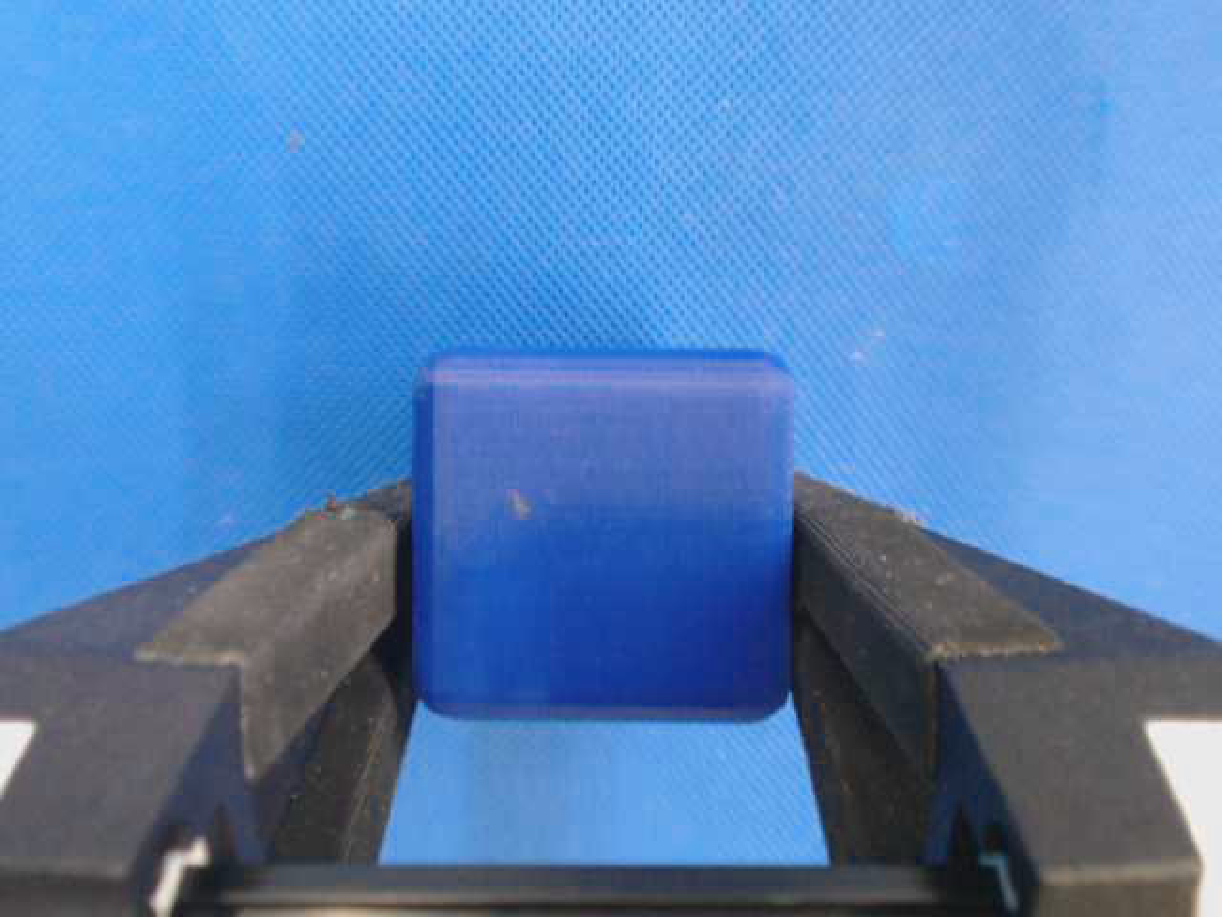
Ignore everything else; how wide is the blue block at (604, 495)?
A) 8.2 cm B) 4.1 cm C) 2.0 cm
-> B
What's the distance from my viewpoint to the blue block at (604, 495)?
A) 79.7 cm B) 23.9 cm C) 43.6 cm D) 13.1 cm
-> D
